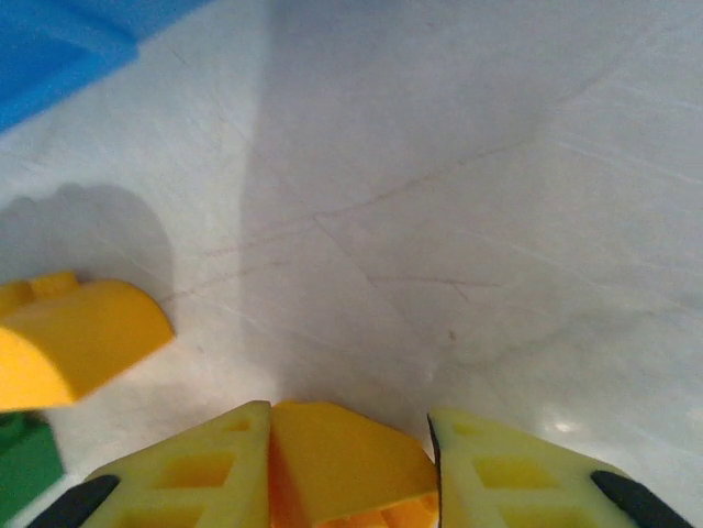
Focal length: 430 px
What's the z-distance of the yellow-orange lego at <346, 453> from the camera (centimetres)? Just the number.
8.5

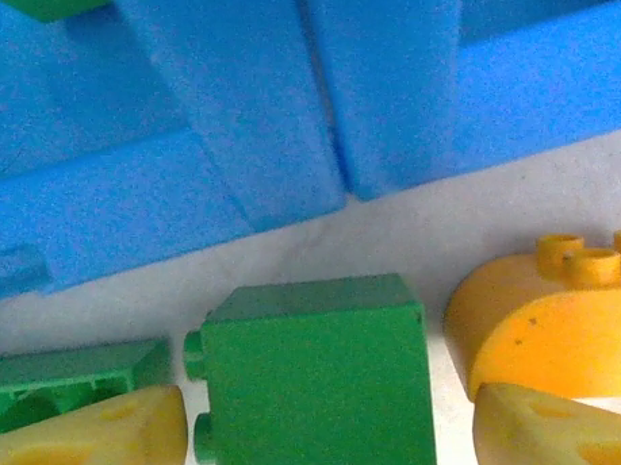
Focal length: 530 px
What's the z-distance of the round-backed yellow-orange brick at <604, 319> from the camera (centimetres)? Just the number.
8.9

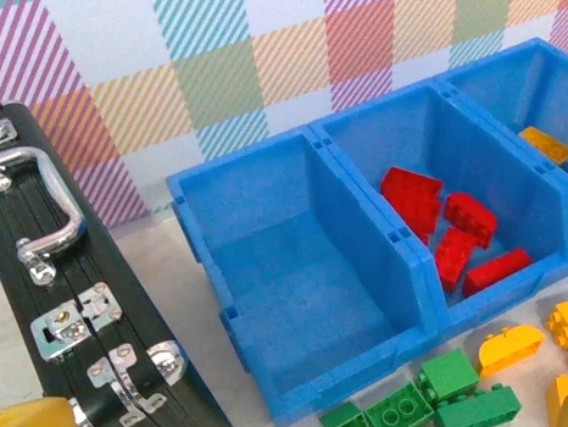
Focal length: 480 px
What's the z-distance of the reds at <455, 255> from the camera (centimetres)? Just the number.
47.3

